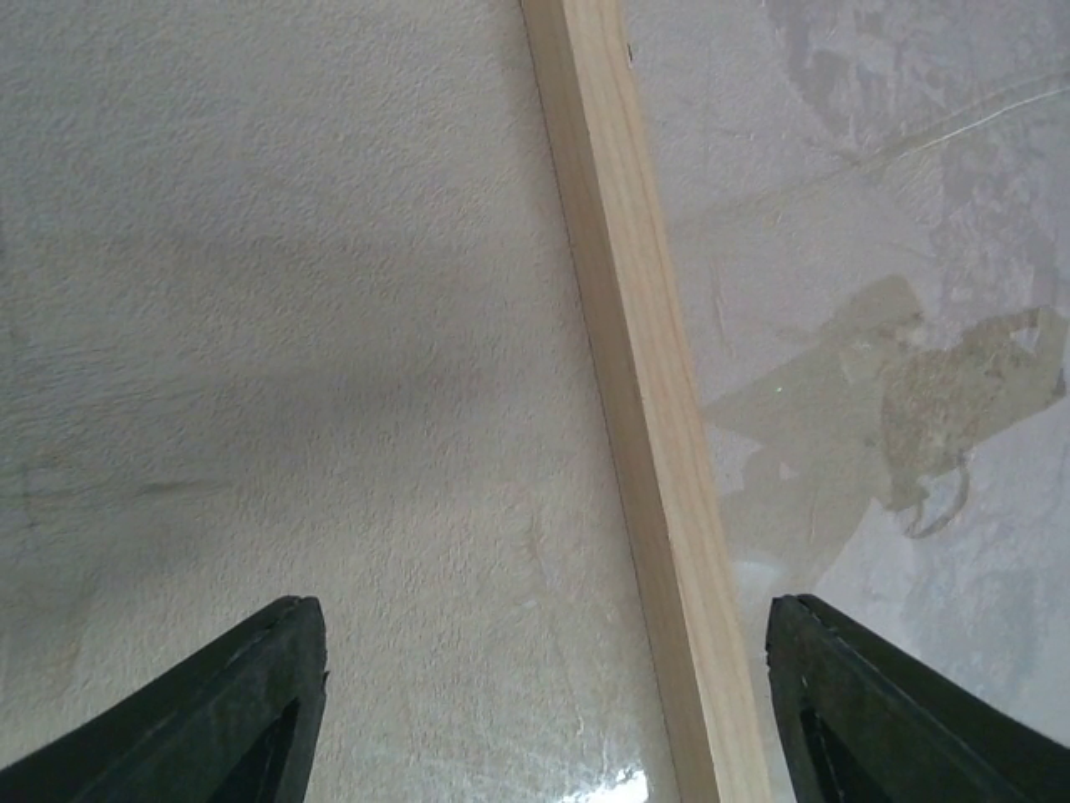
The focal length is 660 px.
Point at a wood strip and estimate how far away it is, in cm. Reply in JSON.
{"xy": [577, 40], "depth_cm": 14.1}
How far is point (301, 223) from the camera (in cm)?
12.2
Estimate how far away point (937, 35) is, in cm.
22.2
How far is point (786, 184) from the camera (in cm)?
18.3
